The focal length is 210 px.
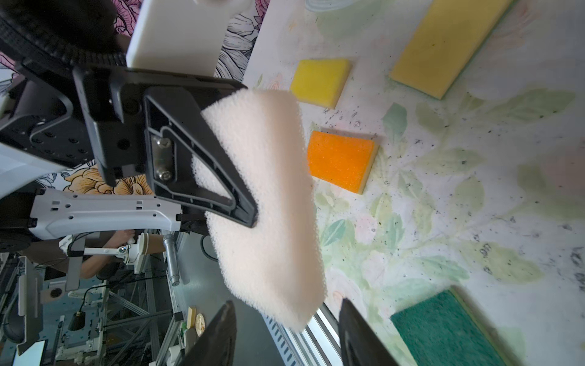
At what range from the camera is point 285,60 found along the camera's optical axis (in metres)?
0.46

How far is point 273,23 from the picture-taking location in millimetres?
517

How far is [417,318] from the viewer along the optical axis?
0.21 meters

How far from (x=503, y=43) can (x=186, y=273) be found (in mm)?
874

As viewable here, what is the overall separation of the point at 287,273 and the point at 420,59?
0.28m

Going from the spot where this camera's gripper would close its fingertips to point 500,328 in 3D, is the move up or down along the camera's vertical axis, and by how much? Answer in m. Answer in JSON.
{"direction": "down", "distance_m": 0.063}

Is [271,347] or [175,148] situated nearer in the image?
[175,148]

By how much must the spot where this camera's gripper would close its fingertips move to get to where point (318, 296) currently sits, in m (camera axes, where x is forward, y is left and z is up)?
(0.016, -0.018, -0.001)

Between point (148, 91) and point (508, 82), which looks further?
point (508, 82)

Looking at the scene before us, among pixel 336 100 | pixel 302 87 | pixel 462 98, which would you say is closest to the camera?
pixel 462 98

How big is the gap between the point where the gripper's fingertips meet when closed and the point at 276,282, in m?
0.02

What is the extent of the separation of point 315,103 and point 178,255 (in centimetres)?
76.3

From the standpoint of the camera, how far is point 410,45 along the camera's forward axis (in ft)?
0.81

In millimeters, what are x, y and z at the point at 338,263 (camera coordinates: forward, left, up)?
(309, -77, -99)

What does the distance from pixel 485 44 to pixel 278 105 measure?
27.1cm

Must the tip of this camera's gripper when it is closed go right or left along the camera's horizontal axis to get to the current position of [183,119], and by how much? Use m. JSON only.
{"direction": "left", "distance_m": 0.050}

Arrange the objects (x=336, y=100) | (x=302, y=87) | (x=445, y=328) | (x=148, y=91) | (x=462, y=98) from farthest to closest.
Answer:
(x=302, y=87), (x=336, y=100), (x=462, y=98), (x=445, y=328), (x=148, y=91)

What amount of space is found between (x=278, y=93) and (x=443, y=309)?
0.791ft

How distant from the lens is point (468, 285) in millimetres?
203

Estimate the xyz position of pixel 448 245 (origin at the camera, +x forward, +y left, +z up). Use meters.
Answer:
(0.218, -0.172, -0.051)

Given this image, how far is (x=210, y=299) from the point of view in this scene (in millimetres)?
579

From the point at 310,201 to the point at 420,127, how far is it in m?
0.23

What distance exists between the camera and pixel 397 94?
27.5cm

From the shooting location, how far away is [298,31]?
17.39 inches

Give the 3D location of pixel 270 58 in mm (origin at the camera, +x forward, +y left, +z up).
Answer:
(510, 42, 315)

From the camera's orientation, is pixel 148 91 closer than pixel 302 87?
Yes

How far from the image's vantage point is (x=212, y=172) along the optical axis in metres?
0.10
